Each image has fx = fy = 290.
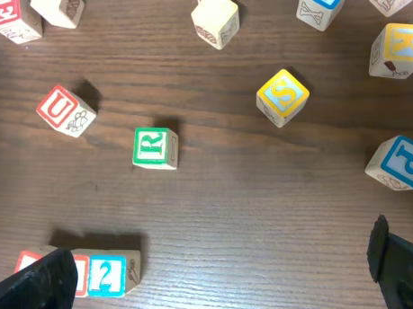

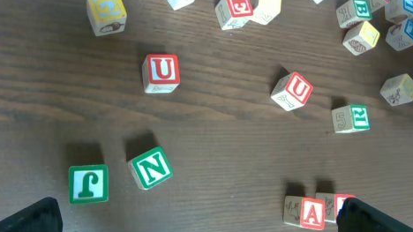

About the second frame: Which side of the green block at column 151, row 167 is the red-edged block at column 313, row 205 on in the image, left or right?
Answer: right
